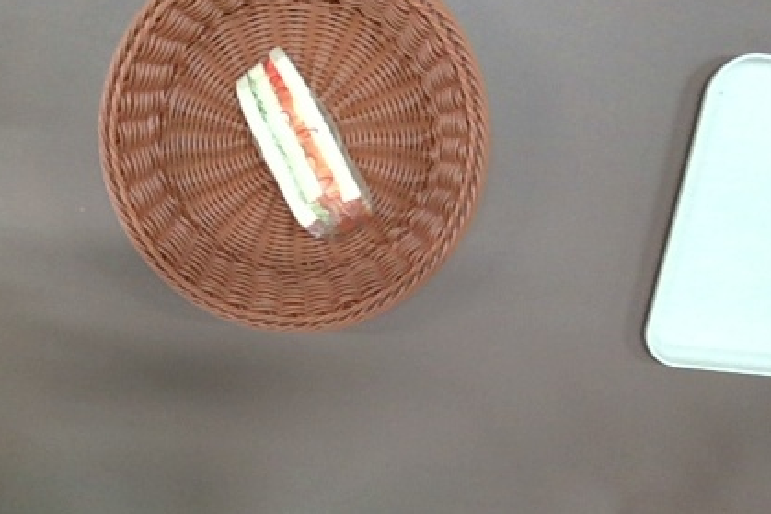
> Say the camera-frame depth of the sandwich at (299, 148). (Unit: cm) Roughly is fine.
About 49 cm.
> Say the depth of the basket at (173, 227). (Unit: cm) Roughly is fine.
About 59 cm.
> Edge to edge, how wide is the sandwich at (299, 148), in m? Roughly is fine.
Maybe 0.05 m.
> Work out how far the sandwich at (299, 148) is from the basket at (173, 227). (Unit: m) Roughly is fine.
My estimate is 0.15 m.
